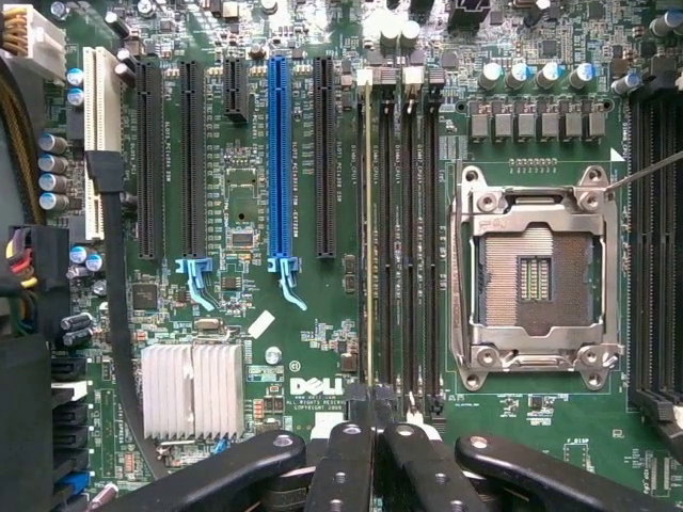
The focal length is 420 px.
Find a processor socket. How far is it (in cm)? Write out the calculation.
Location: (535, 251)
Endpoints: (535, 188), (537, 372)
Apparent span = √((537 − 535)² + (372 − 188)²) = 184 px
Actual span ≈ 8.3 cm
Distance from the camera = focal length × actual span / apparent span = 420 × 8.3 / 184 = 18.9 cm
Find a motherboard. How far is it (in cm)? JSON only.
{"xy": [368, 200], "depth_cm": 16.6}
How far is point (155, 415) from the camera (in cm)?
18.9
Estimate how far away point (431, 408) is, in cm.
18.4
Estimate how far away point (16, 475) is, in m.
0.159
